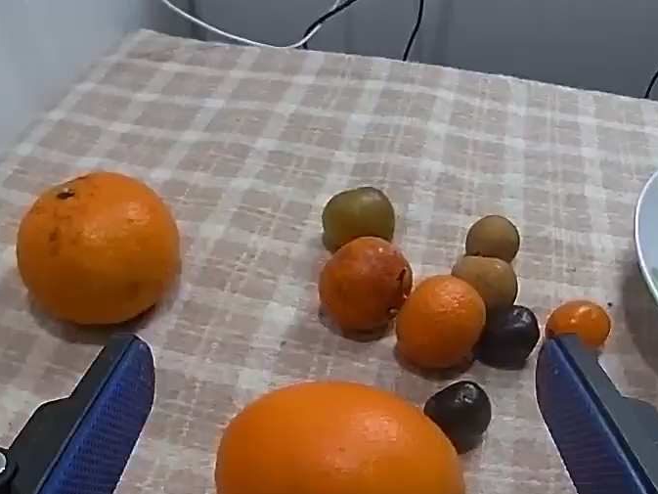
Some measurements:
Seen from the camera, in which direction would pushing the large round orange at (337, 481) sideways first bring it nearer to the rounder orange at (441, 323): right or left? right
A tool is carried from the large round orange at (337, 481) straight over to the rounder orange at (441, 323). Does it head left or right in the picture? right
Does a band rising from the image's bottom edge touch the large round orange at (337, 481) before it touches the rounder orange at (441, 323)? yes
